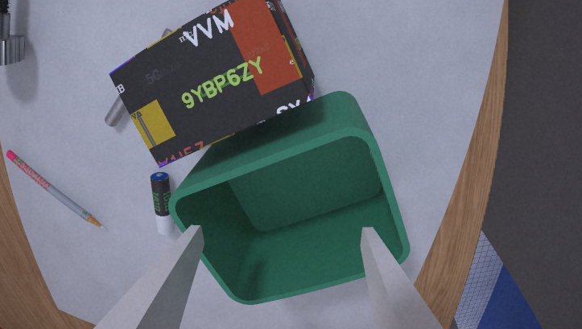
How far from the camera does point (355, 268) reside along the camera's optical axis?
17.0cm

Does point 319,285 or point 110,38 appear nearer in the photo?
point 319,285

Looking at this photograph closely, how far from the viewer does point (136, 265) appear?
0.924 feet

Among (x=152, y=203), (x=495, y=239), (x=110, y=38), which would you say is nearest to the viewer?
(x=110, y=38)

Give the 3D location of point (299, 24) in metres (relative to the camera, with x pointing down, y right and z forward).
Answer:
(-0.085, 0.005, 0.184)

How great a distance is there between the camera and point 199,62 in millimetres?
130

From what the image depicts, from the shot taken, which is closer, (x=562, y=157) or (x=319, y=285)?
(x=319, y=285)

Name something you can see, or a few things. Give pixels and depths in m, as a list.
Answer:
- box [216, 76]: 0.132 m
- pen [52, 189]: 0.247 m
- battery [162, 202]: 0.230 m
- bin [291, 202]: 0.233 m

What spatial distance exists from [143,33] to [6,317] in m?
0.644

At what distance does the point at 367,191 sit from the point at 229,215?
0.098 metres

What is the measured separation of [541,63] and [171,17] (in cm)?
55.9

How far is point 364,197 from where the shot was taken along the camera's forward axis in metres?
0.227

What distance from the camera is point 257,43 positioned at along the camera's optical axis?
4.92 inches

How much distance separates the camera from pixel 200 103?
0.137m

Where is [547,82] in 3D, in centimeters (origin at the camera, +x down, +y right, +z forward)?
(-13.3, 42.6, 40.6)

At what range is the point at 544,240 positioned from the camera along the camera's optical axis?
1.421ft

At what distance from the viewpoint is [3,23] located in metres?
0.164

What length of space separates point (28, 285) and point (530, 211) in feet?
2.760
